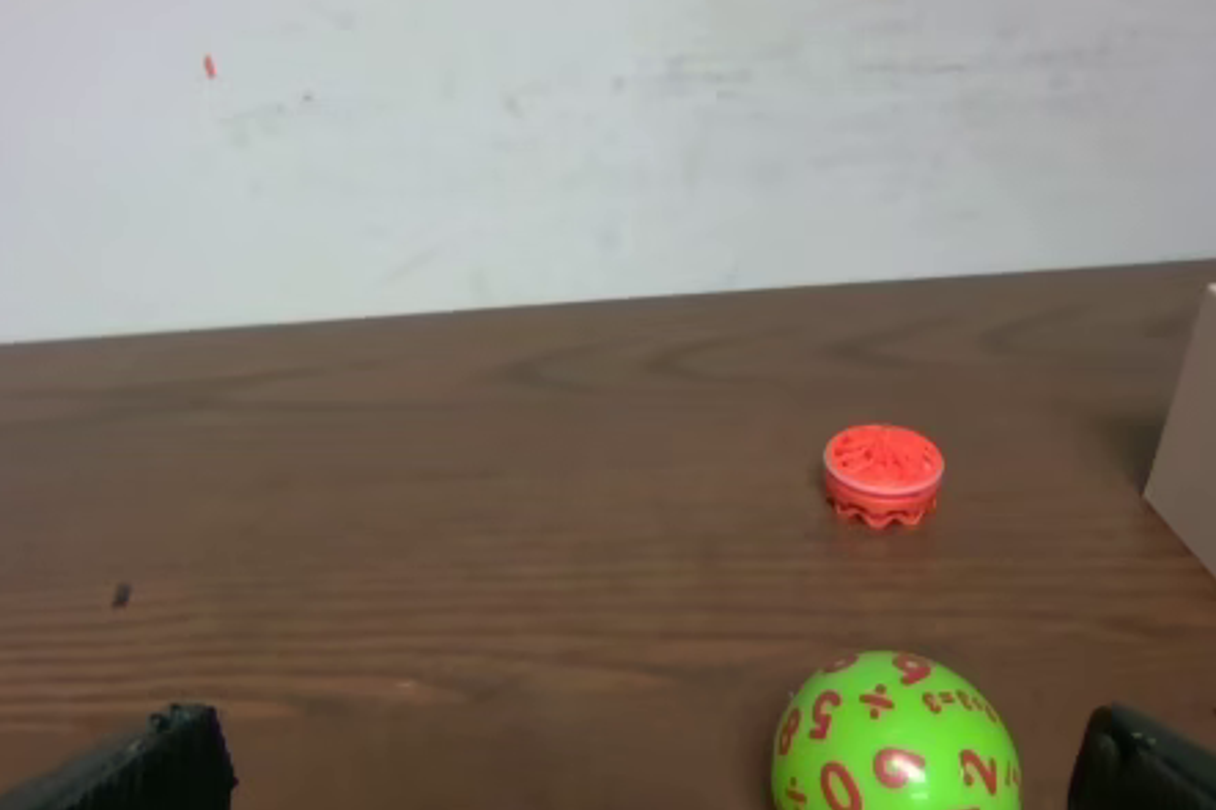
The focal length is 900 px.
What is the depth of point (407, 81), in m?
0.527
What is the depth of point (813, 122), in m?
0.554
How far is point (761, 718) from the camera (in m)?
0.304
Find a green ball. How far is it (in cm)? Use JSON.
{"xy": [893, 789], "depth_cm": 21.2}
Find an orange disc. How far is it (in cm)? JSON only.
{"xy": [882, 459], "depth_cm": 39.1}
